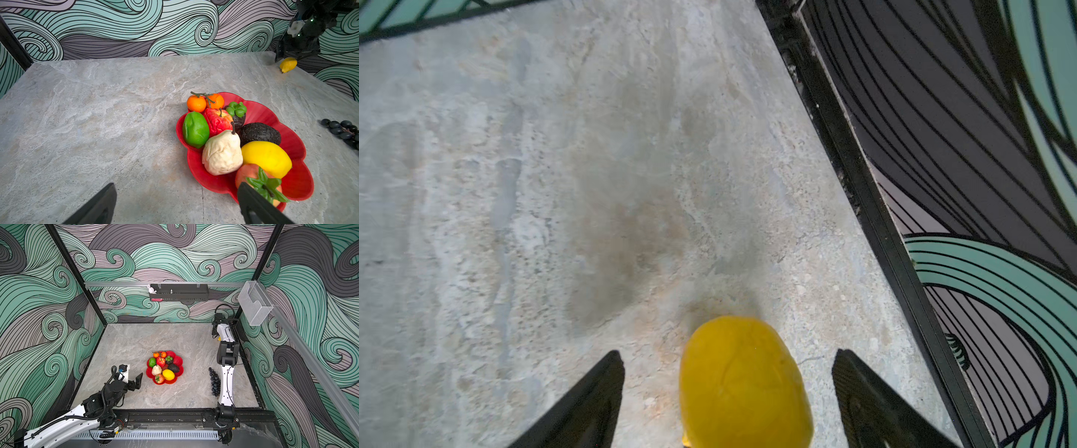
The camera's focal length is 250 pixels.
[request] sideways offset the stray yellow fruit at pixel <745, 388> vs gripper
Use mm. Number only. Use signs: + is right.
[reply] 6
